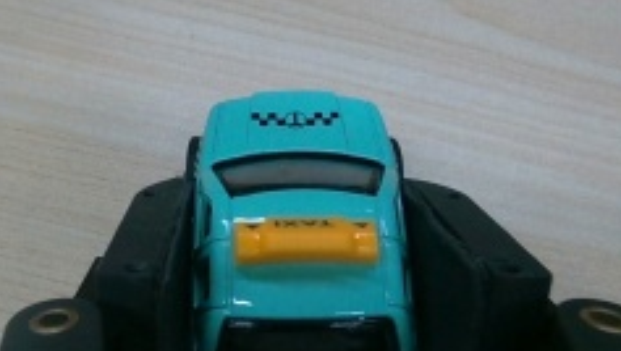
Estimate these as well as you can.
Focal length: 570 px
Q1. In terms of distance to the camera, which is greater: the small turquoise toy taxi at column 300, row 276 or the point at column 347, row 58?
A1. The point at column 347, row 58

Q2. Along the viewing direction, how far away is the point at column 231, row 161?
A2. 8.9 cm

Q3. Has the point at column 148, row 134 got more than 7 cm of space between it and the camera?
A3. Yep

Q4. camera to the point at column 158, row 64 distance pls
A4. 13.2 cm

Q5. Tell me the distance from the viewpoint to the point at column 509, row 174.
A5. 12.9 cm

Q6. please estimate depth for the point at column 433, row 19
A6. 14.4 cm

